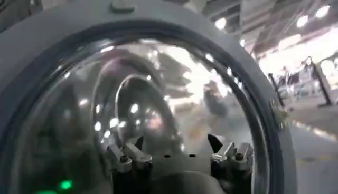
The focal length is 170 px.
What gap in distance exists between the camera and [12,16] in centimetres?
39.7
